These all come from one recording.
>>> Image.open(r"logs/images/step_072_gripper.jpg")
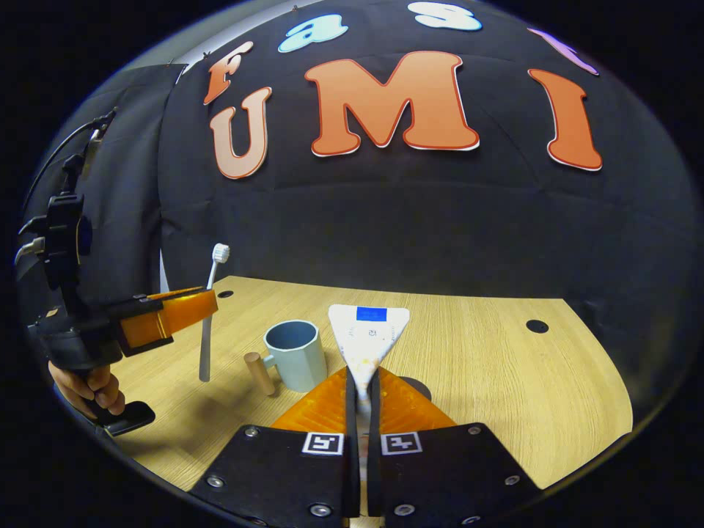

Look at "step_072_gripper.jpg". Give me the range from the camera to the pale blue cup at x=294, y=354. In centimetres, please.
24.9
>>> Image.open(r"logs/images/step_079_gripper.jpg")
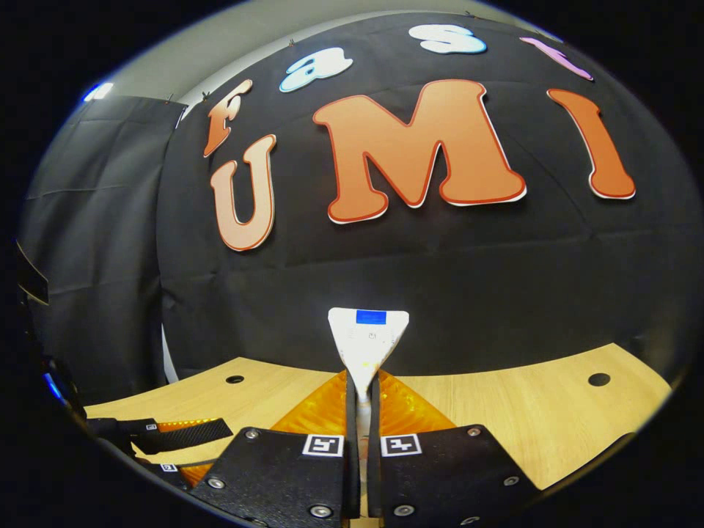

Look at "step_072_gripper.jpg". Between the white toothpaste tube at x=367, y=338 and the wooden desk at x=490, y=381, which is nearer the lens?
white toothpaste tube
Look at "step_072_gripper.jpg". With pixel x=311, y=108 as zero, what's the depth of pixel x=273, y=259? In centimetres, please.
25.0
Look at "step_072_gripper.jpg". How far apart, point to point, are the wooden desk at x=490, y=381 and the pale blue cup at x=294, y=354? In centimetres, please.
27.8
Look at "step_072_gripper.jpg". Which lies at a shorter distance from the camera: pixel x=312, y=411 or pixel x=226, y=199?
pixel x=312, y=411
